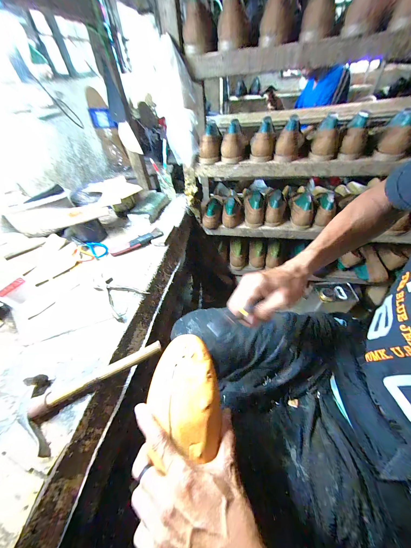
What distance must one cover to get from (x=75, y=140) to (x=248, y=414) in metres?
1.327

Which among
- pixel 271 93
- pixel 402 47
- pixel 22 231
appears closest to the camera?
pixel 402 47

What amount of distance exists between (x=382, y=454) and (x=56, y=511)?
49.0cm

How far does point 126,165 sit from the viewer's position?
102.2 centimetres

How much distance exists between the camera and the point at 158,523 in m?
0.194

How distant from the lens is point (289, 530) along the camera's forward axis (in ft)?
1.020

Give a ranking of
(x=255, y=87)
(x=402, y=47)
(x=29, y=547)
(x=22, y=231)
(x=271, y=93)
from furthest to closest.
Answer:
(x=255, y=87)
(x=271, y=93)
(x=22, y=231)
(x=402, y=47)
(x=29, y=547)

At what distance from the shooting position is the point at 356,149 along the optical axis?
0.571 m

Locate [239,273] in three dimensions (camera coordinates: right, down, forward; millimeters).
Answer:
(185, -4, 1009)

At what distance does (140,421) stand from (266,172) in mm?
731

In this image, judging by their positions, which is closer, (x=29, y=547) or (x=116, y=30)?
(x=29, y=547)

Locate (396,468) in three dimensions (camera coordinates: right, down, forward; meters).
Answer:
(0.253, 0.257, 0.248)

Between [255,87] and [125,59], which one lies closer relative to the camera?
[125,59]

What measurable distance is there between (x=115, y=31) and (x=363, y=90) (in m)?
1.815

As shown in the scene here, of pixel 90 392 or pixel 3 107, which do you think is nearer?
pixel 90 392

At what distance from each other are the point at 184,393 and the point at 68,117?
3.974 ft

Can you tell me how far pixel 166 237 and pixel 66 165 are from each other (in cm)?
73.6

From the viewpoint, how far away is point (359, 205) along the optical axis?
346mm

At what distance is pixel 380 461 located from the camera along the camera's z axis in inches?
10.42

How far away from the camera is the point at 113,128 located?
0.908 metres

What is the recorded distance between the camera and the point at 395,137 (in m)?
0.529

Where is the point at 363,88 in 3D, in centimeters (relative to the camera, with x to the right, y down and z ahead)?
(123.9, -145.3, 147.2)

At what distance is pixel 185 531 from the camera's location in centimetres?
18.4
